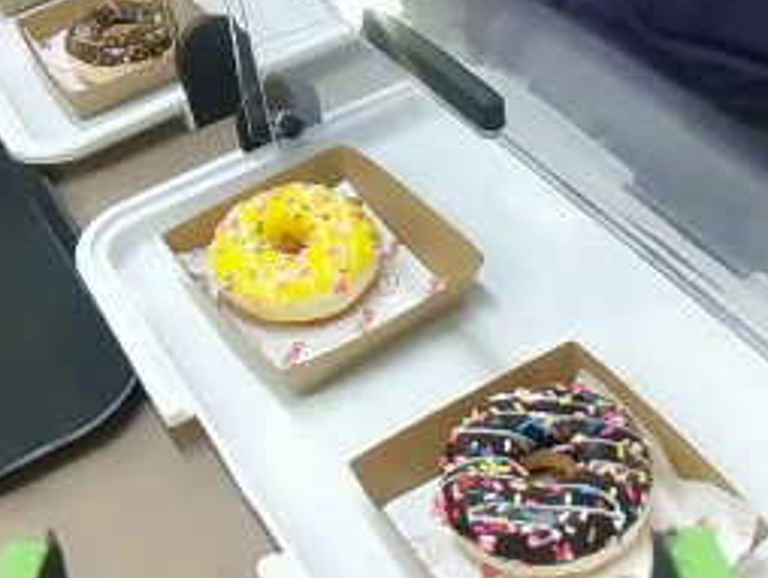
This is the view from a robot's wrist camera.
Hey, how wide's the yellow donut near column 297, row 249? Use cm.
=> 9.2cm
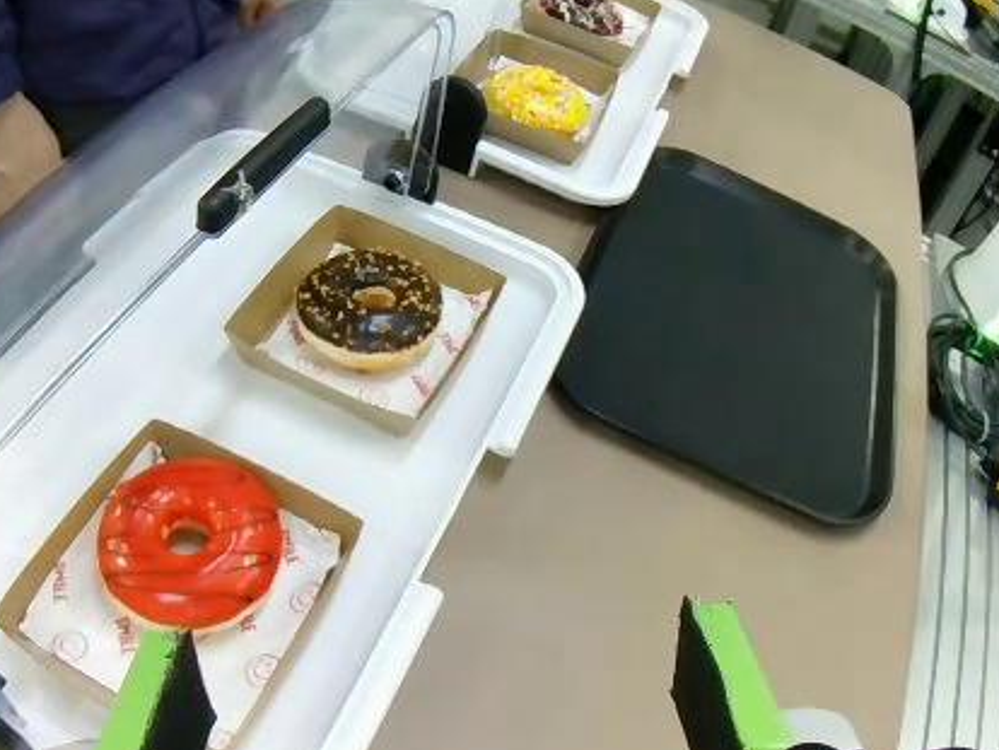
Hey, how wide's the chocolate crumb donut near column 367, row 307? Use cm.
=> 9.0cm
